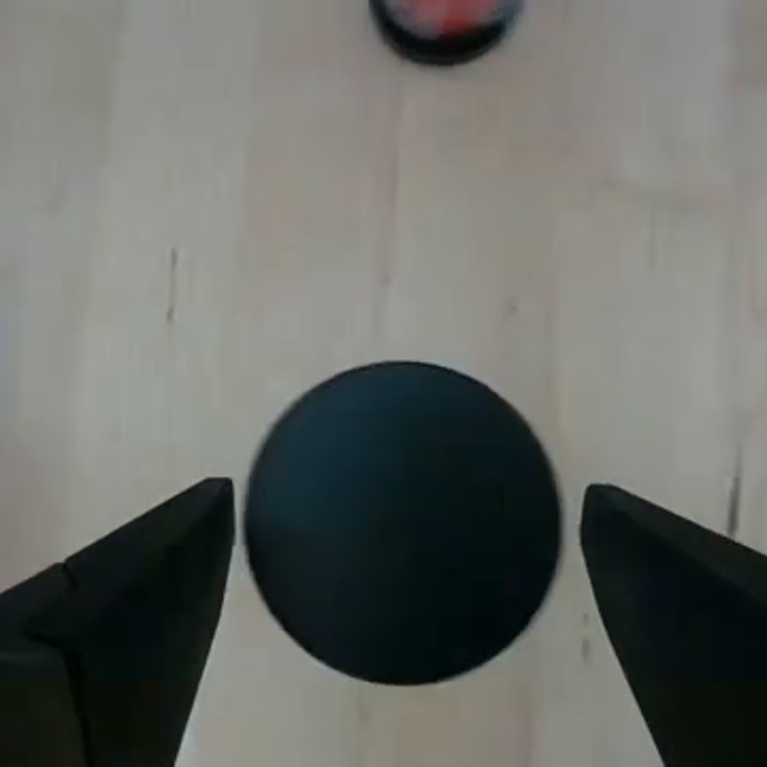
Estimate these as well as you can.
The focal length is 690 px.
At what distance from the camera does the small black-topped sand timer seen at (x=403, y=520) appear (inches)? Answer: Estimated at 3.8 in.
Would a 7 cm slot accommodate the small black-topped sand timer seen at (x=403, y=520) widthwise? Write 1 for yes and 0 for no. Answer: 1
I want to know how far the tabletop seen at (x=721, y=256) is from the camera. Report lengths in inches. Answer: I'd estimate 7.6 in.
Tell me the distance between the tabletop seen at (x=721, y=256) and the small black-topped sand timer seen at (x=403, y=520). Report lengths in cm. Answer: My estimate is 14.9 cm.
